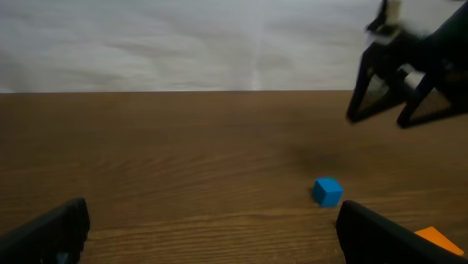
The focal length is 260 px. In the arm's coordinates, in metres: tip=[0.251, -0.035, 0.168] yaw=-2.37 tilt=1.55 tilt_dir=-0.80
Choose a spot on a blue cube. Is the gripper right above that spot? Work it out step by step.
Blue cube: pixel (327, 191)
Where the gripper would land: below the image
Offset right in the image ≈ 0.152 m
Offset up in the image ≈ 0.195 m
Image right, in the arm's axes = (cos(yaw), sin(yaw)) = (cos(-2.37), sin(-2.37)) = (-0.717, -0.697)
Image up, in the arm's axes = (-sin(yaw), cos(yaw)) = (0.697, -0.717)
Move = offset right × image right + offset up × image up = 0.152 × (-0.717, -0.697) + 0.195 × (0.697, -0.717) = (0.027, -0.246) m
Goal = tip + move = (0.251, -0.035) + (0.027, -0.246) = (0.278, -0.281) m
Length of the move = √(0.027² + (-0.246)²) = 0.247 m
Lined up (within 0.02 m)? 0.247 ≥ 0.02, so no
